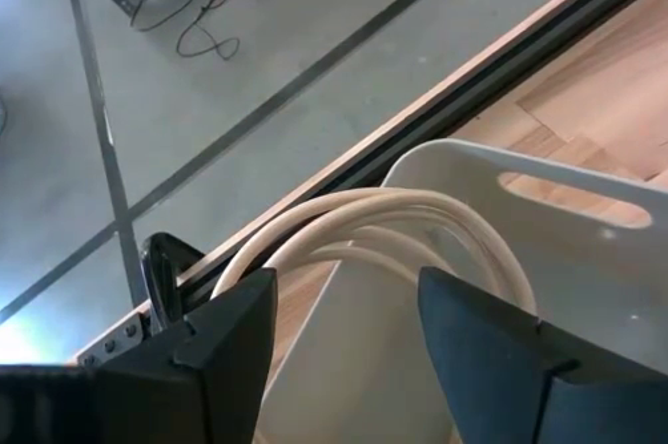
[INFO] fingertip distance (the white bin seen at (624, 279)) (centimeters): 17
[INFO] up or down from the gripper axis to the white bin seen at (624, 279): down
